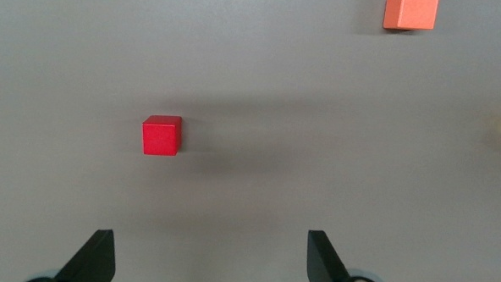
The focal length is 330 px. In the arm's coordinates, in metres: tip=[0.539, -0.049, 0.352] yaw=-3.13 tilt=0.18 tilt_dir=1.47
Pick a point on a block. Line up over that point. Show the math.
Block: at (411, 8)
Where the gripper would land: (230, 94)
Error right in the picture: about 0.244 m
Error up in the picture: about 0.121 m
Picture right, in the arm's axes = (cos(yaw), sin(yaw)) = (cos(-3.13), sin(-3.13)) = (-1.000, -0.012)
Picture up, in the arm's axes = (-sin(yaw), cos(yaw)) = (0.012, -1.000)
Move = error right * picture right + error up * picture up = 0.244 * (-1.000, -0.012) + 0.121 * (0.012, -1.000) = (-0.243, -0.124) m
Target = tip + move = (0.539, -0.049) + (-0.243, -0.124) = (0.296, -0.173) m
Distance to move = sqrt((-0.243)^2 + (-0.124)^2) = 0.273 m
Lined up before the move (within 0.02 m)? 0.273 >= 0.02, so no
